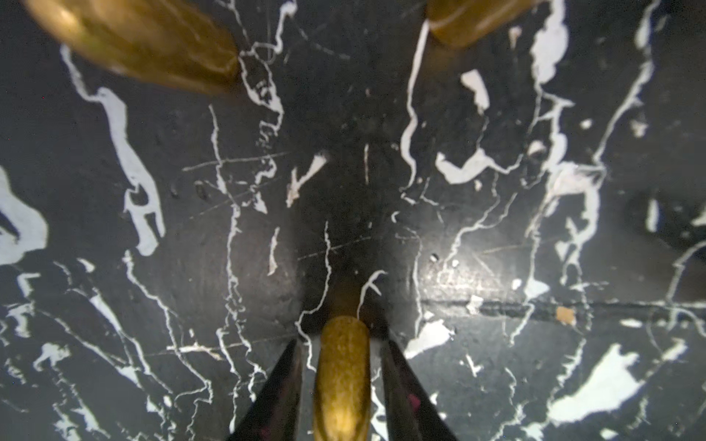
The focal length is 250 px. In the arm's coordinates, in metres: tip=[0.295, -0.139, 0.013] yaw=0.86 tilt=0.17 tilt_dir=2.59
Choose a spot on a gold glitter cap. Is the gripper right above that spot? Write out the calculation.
Gold glitter cap: pixel (343, 378)
Where the gripper would land: (345, 354)
Offset right in the picture ≈ 0.000 m
Offset up in the picture ≈ 0.009 m, ignoring height (the point only appears below the landing spot because of the viewpoint)
Picture right, in the arm's axes = (cos(yaw), sin(yaw)) = (cos(0.86), sin(0.86)) = (0.652, 0.758)
Picture up, in the arm's axes = (-sin(yaw), cos(yaw)) = (-0.758, 0.652)
Move = offset right * picture right + offset up * picture up = 0.000 * (0.652, 0.758) + 0.009 * (-0.758, 0.652) = (-0.007, 0.006) m
Target = tip + move = (0.295, -0.139) + (-0.007, 0.006) = (0.288, -0.133) m
Distance to move = sqrt((-0.007)^2 + 0.006^2) = 0.009 m
Lined up (within 0.02 m)? 0.009 < 0.02, so yes
